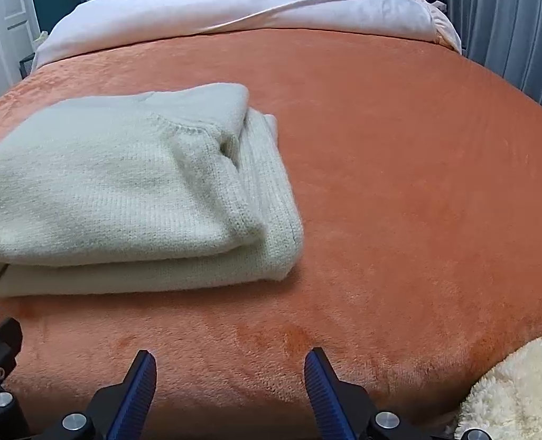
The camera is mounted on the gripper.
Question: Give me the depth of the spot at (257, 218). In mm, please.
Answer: The camera is 190 mm from the spot at (257, 218).

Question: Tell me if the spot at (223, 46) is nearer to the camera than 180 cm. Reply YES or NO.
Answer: YES.

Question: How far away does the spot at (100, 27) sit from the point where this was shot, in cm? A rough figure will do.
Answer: 89 cm from the camera.

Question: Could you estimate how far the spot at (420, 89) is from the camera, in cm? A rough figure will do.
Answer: I'd estimate 59 cm.

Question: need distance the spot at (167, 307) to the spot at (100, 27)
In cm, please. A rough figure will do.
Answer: Around 115 cm, point to point.

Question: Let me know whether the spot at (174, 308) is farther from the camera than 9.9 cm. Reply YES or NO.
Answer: YES.

